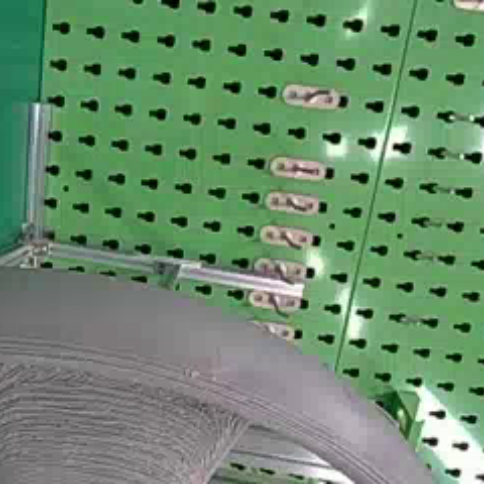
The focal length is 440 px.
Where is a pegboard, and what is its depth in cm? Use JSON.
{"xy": [170, 71], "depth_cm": 60.5}
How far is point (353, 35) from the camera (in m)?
0.58
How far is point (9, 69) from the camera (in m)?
0.54
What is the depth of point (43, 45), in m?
0.61
